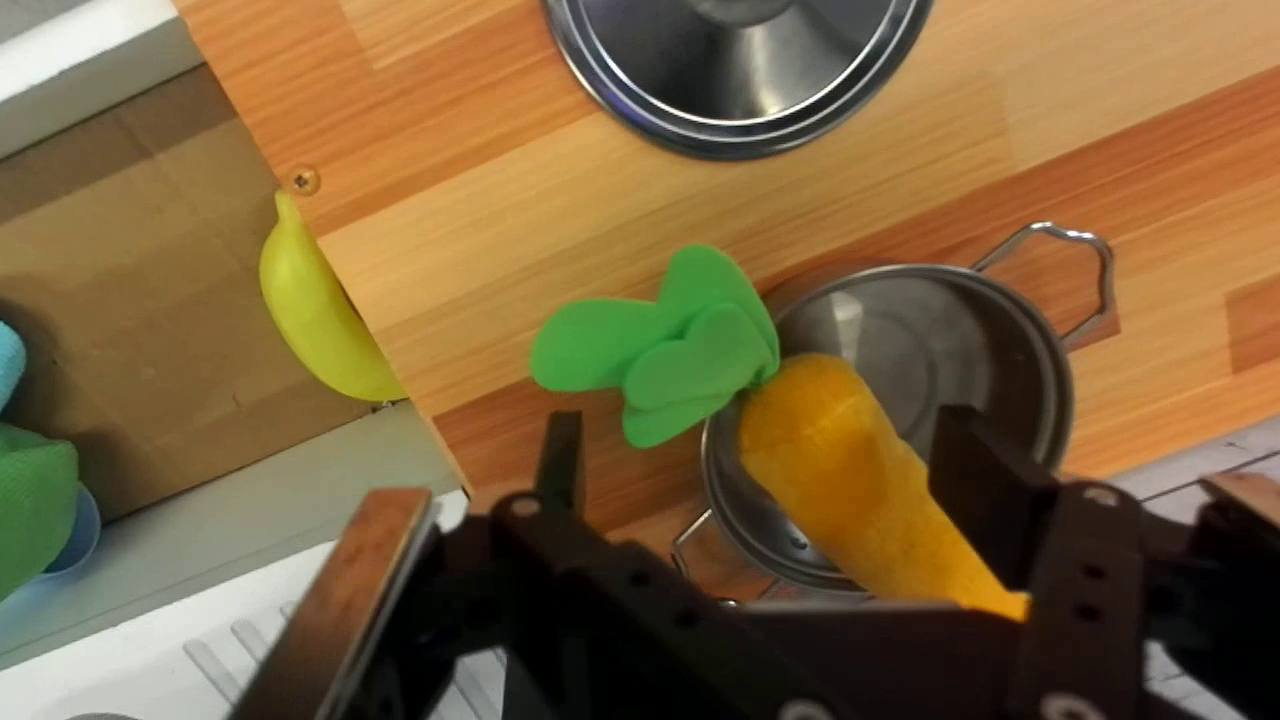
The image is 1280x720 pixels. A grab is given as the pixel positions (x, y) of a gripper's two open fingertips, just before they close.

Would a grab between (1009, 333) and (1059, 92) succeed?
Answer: No

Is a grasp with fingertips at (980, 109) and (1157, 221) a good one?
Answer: No

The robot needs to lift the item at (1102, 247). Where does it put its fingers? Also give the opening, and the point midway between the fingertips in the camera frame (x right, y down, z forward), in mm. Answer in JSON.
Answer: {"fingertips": [[967, 185], [1091, 263]], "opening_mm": 45, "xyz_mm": [108, -37, 203]}

